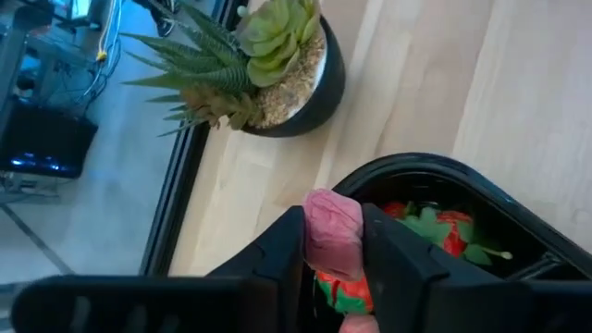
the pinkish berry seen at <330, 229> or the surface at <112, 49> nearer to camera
the pinkish berry seen at <330, 229>
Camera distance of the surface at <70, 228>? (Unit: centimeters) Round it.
approximately 225 centimeters
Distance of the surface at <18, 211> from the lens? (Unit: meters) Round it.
approximately 2.80 meters
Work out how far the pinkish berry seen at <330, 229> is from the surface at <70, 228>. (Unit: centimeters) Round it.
approximately 281 centimeters
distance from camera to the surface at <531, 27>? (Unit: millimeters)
approximately 190 millimeters
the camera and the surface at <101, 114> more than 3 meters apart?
no
